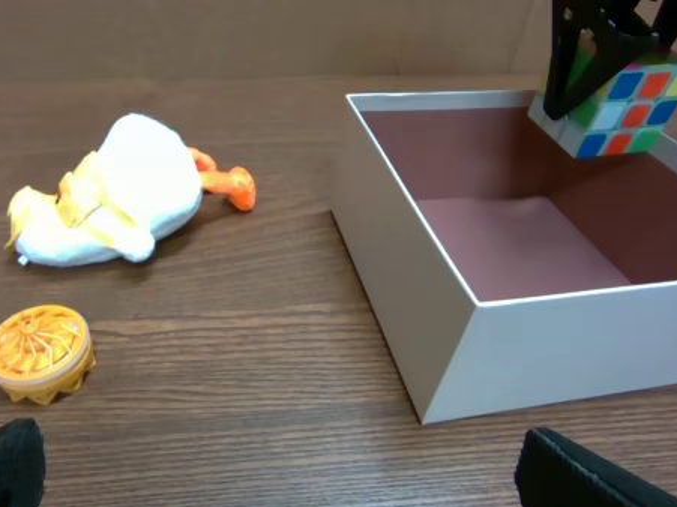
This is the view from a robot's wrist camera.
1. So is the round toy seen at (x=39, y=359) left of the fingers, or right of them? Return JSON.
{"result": "left"}
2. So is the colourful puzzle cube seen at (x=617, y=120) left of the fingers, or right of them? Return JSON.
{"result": "right"}
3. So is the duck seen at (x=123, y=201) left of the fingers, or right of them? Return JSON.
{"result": "left"}
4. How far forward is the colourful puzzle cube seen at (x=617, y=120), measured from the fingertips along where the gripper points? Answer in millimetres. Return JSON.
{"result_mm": 233}
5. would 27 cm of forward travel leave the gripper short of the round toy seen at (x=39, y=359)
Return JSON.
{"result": false}
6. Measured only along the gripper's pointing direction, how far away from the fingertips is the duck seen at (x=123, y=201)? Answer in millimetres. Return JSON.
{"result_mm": 220}
